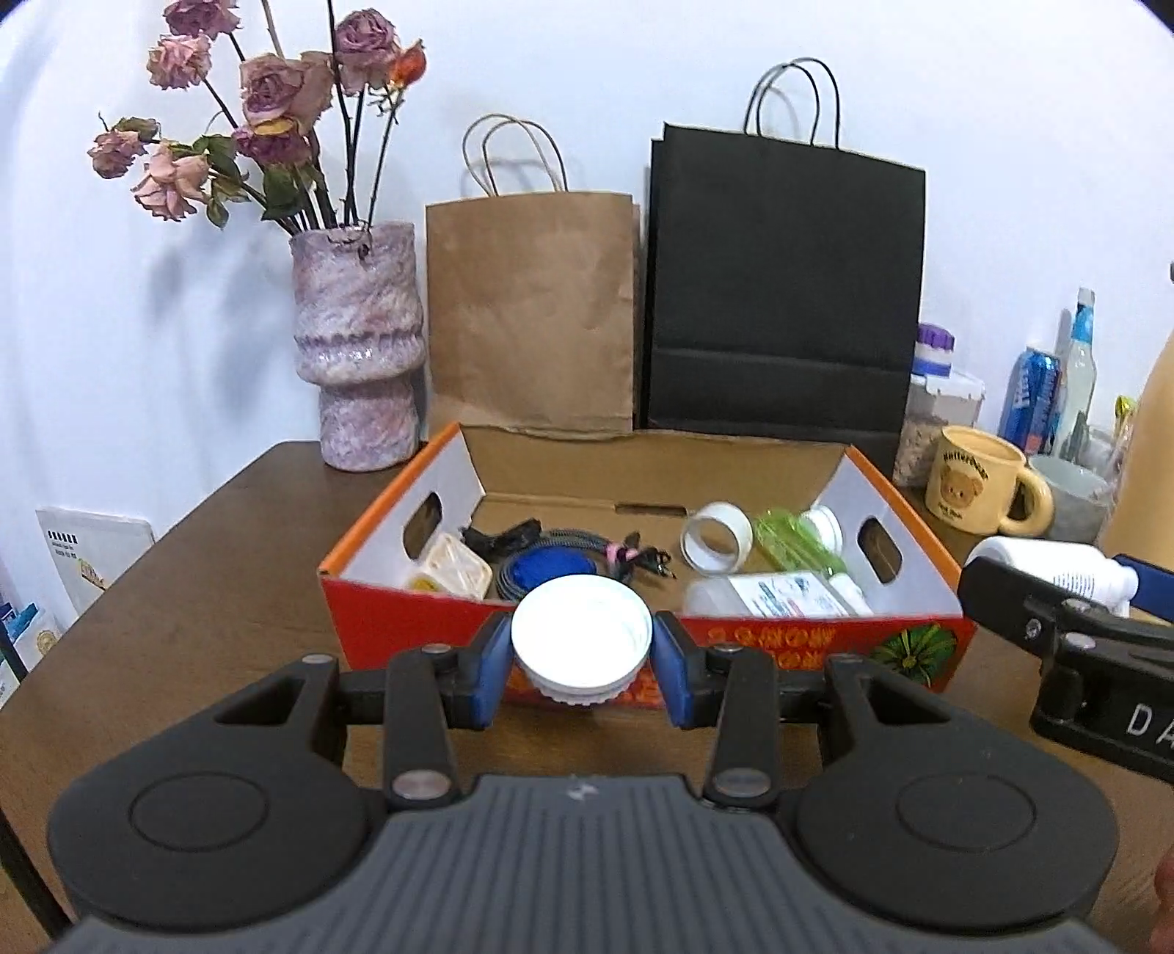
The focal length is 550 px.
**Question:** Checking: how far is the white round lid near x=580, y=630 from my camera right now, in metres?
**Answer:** It's roughly 0.138 metres from the lens.

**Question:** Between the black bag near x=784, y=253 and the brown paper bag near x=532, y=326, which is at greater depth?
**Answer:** Farther: the brown paper bag

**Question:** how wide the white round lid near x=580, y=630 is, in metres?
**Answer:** Approximately 0.036 metres.

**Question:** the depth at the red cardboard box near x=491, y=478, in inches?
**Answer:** It's roughly 18.0 inches from the lens.

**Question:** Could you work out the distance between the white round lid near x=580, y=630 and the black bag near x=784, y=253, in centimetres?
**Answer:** ~40.8 centimetres

